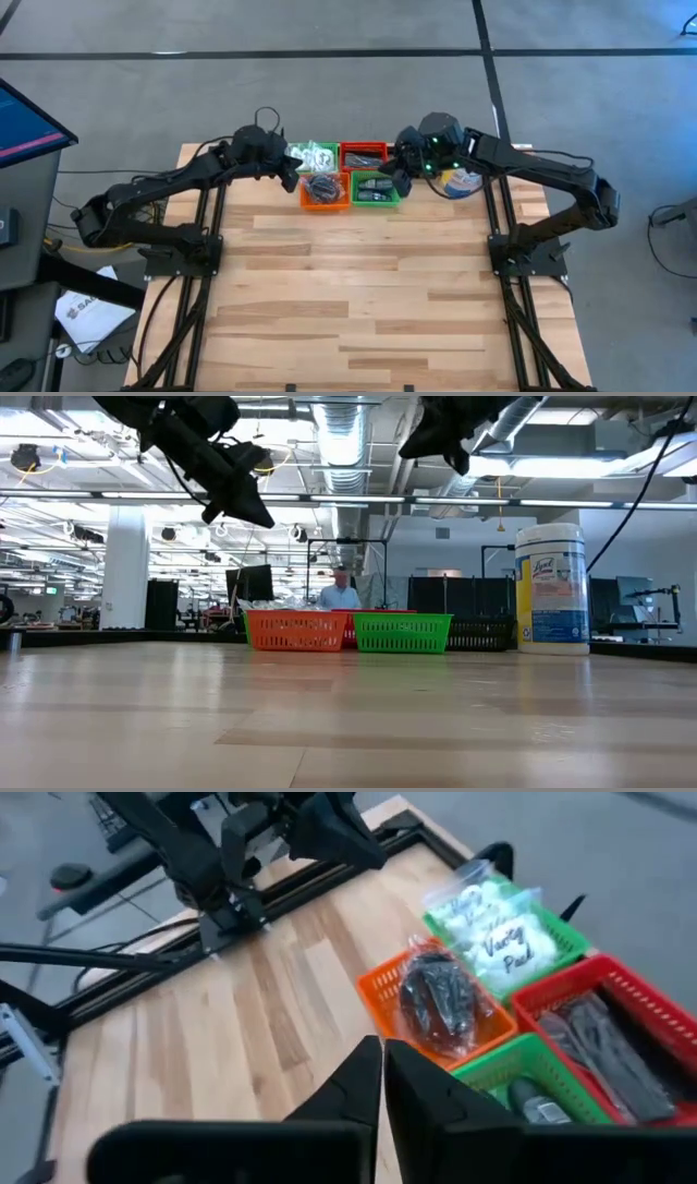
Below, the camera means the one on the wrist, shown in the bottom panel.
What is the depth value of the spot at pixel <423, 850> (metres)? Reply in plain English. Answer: The distance between the lens and the spot at pixel <423, 850> is 0.606 m.
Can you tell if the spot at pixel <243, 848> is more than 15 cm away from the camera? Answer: yes
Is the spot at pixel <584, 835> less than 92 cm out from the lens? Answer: no
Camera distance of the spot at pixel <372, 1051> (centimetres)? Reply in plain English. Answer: The camera sees the spot at pixel <372, 1051> at a depth of 9.1 cm.
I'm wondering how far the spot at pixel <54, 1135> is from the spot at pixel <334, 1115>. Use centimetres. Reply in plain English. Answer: Straight-line distance, the spot at pixel <334, 1115> to the spot at pixel <54, 1135>: 65.2 cm.
